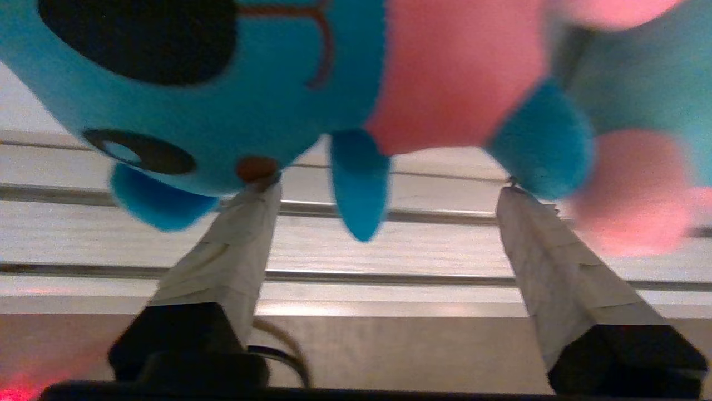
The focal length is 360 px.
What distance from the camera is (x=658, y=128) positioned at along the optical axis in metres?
0.140

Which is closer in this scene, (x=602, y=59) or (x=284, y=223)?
(x=602, y=59)

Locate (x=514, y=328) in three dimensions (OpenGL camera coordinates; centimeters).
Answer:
(14.4, -11.3, -32.8)

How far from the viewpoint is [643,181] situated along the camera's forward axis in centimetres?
13.2

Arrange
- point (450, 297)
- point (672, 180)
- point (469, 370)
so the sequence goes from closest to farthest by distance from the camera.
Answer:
point (672, 180) → point (450, 297) → point (469, 370)

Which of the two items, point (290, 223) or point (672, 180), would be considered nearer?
point (672, 180)

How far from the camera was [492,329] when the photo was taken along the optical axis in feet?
1.067

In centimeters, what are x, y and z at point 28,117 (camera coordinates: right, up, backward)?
(-14.2, 3.8, -15.3)

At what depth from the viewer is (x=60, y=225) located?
0.178 m

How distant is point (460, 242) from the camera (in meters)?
0.215

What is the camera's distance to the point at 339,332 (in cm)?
30.2

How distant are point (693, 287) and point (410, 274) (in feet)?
0.700

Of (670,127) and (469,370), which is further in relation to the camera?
(469,370)

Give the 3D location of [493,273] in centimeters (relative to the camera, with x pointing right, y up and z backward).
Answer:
(8.6, -4.3, -22.7)

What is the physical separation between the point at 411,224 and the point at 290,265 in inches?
2.89

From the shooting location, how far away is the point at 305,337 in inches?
11.67

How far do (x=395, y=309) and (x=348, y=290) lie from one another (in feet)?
0.124

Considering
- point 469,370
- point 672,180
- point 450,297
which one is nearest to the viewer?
point 672,180

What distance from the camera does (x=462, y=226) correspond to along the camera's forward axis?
0.212 metres

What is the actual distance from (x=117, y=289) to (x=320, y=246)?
0.115m

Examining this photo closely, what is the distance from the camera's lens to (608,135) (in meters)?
0.146

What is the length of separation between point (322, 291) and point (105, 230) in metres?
0.119
